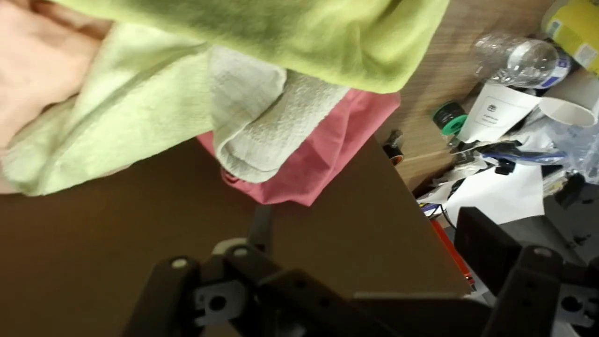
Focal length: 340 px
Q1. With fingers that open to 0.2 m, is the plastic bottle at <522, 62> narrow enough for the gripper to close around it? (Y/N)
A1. Y

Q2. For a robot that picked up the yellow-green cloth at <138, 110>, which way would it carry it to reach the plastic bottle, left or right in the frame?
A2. right

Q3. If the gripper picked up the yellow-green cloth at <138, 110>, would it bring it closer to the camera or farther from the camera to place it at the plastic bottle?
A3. farther

